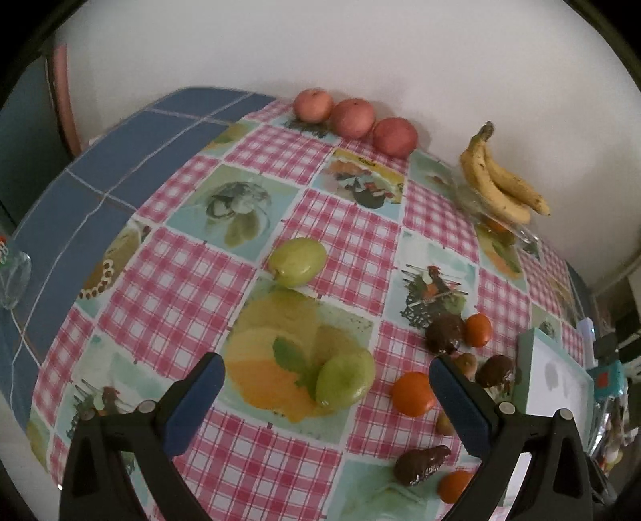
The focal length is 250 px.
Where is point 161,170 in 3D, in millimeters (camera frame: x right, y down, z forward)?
(-216, -148, 249)

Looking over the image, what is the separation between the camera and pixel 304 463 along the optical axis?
5.86 inches

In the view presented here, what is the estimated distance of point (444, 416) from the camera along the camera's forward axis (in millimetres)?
181

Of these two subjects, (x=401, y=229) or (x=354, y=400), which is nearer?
(x=354, y=400)

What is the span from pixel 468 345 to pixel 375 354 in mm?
117

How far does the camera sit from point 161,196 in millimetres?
230

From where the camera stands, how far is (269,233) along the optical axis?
239mm

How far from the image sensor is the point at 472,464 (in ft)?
0.55

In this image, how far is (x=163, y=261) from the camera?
198 millimetres

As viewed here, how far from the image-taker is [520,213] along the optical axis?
0.29 meters

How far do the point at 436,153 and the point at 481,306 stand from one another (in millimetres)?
330

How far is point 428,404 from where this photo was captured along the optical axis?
16.5 centimetres

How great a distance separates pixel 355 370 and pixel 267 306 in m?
0.09

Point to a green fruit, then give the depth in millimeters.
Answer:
(345, 379), 162 millimeters

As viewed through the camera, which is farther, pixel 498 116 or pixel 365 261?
pixel 498 116

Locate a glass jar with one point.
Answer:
(12, 277)

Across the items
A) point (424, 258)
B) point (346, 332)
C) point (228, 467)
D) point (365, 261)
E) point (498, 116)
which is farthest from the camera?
point (498, 116)

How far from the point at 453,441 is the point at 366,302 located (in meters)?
0.17

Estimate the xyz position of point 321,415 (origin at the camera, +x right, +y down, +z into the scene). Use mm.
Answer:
(-3, 104, 171)
